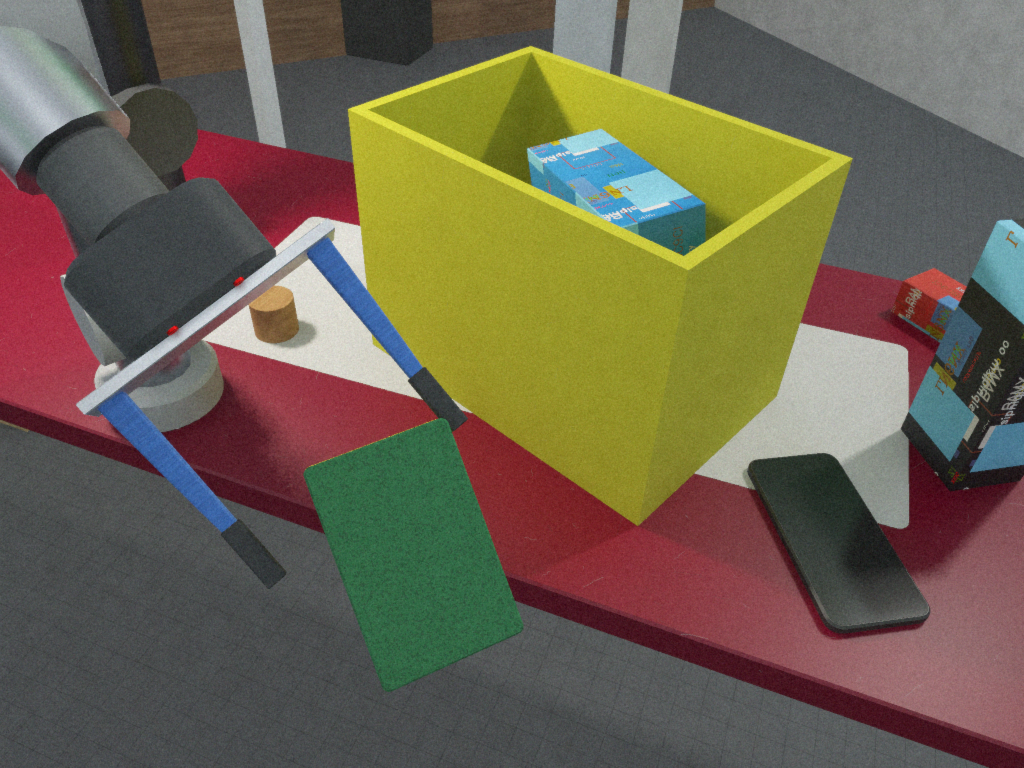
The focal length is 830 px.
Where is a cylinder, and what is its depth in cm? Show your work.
Position in the image: (274, 315)
Edges: (252, 319), (295, 310)
Size in the image = √((295 - 252)² + (319 - 310)²) = 44 px
Actual size ≈ 3.8 cm
Distance from the camera = focal length × actual size / size in the image = 830 × 3.8 / 44 = 71.7 cm
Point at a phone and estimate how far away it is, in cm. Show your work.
Position in the image: (836, 544)
Edges: (778, 457), (884, 627)
Size in the image = √((884 - 778)² + (627 - 457)²) = 200 px
Actual size ≈ 15.0 cm
Distance from the camera = focal length × actual size / size in the image = 830 × 15.0 / 200 = 62.2 cm
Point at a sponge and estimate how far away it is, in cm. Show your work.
Position in the image: (413, 552)
Edges: (373, 442), (455, 662)
Size in the image = √((455 - 373)² + (662 - 442)²) = 235 px
Actual size ≈ 10.3 cm
Distance from the camera = focal length × actual size / size in the image = 830 × 10.3 / 235 = 36.4 cm
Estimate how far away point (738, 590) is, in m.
0.560
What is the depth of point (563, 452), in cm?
62.1
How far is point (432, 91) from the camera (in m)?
0.647
